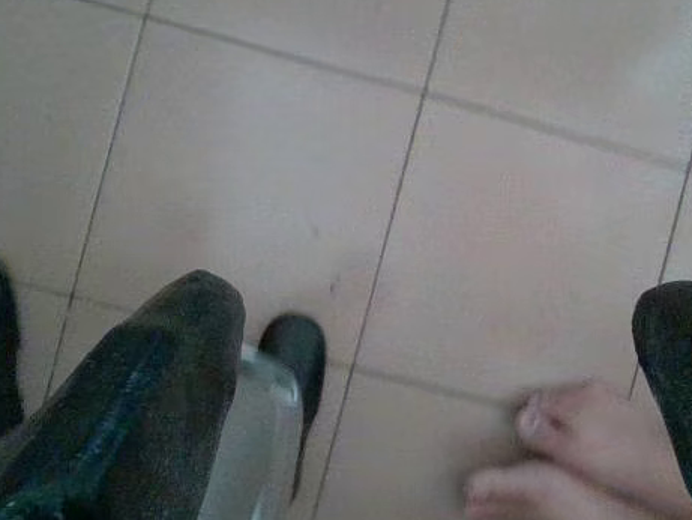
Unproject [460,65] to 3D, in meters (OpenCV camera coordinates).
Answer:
(0.125, -0.212, 0.655)

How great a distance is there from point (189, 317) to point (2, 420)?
2.181ft

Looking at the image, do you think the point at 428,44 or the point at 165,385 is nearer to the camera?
the point at 165,385

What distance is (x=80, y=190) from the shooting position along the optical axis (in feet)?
2.164

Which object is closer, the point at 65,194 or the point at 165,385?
the point at 165,385

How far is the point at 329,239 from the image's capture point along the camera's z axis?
26.01 inches

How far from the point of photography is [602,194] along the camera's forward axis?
0.663m

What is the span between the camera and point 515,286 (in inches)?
26.04

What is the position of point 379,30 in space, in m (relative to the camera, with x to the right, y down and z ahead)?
(0.036, -0.246, 0.652)

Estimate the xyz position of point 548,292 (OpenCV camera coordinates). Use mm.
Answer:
(225, 36, 661)

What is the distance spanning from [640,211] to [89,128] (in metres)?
0.604

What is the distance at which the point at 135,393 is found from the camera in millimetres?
67

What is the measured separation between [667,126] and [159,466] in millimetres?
731

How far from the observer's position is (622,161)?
66.4 cm

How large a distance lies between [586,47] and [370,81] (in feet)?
0.804

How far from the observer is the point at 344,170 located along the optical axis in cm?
65.6

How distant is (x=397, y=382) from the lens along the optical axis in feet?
2.193

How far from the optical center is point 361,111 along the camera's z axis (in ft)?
2.158

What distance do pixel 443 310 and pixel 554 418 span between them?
162 mm

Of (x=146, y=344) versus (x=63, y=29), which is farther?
(x=63, y=29)

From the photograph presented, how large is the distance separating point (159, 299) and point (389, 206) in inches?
22.65
